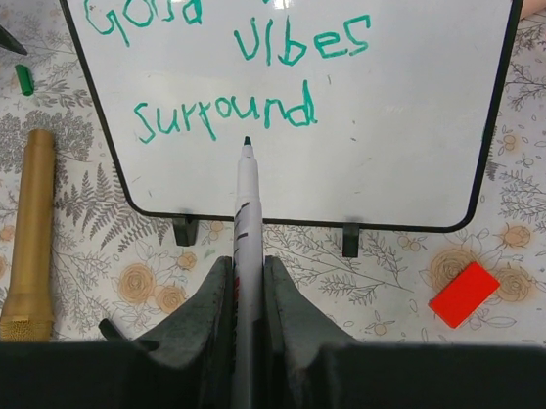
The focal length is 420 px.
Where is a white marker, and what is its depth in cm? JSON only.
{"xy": [249, 263], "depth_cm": 12.9}
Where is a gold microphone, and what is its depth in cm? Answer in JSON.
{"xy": [26, 316], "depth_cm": 39.1}
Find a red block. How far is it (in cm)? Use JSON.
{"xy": [471, 288], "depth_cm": 33.0}
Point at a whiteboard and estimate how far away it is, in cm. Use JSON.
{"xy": [373, 79], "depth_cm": 27.9}
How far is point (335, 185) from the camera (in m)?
0.33
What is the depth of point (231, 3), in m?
0.28
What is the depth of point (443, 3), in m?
0.24
